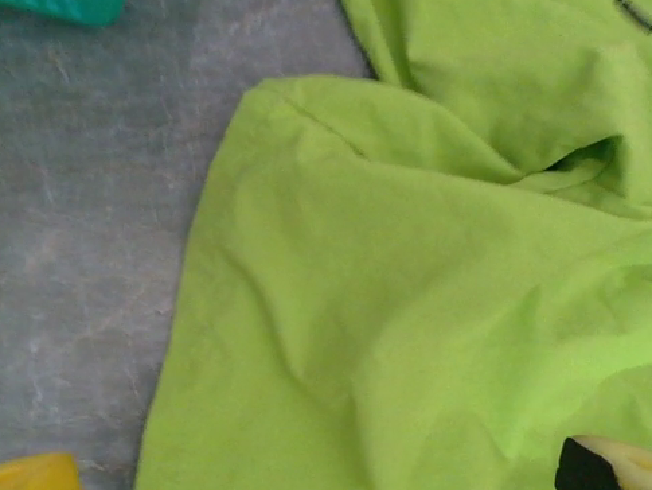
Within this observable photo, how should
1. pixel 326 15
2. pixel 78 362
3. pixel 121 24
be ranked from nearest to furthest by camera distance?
pixel 78 362 → pixel 121 24 → pixel 326 15

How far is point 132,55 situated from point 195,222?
104mm

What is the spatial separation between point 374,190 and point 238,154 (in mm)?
73

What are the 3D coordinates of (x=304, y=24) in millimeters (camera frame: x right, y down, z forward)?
(-13, -134, 329)

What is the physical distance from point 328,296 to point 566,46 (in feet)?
0.634

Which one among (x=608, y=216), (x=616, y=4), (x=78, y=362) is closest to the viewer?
(x=78, y=362)

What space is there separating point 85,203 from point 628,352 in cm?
30.2

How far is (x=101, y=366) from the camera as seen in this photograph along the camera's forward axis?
0.248 m

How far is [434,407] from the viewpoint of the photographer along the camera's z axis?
0.851 feet

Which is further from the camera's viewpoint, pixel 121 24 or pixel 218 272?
pixel 121 24

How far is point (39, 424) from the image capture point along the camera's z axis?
0.234m

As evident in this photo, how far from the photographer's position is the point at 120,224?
26.8 centimetres

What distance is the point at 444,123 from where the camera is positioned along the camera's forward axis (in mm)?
278

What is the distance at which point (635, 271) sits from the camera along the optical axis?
301 millimetres

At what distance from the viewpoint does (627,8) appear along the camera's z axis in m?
0.413

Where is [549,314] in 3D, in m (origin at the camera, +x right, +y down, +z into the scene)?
(0.118, 0.037, 0.281)

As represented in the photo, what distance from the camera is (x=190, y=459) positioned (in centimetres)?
24.8

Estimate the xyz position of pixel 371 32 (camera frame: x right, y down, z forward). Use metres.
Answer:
(0.028, -0.131, 0.335)

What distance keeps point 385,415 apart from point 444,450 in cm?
3.9

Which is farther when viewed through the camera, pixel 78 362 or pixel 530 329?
pixel 530 329

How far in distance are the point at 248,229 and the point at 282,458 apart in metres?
0.115

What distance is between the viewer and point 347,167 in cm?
26.3
